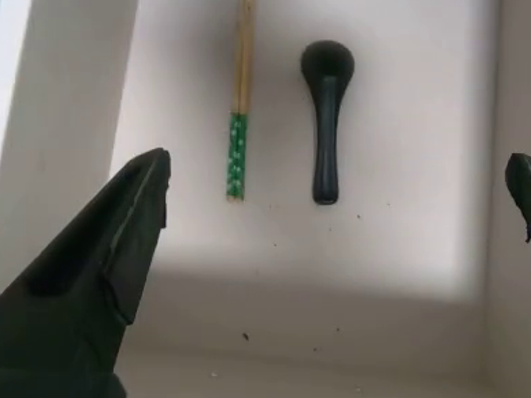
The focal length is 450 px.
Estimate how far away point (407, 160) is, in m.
0.404
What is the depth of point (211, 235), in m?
0.389
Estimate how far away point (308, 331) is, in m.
0.375
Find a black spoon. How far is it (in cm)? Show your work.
Position in the image: (327, 58)
Edge pixels: (327, 41), (327, 204)
Size in the image = 204 - 41 = 163 px
True size ≈ 14.3 cm
Depth = focal length * true size / size in the image = 450 * 14.3 / 163 = 39.5 cm
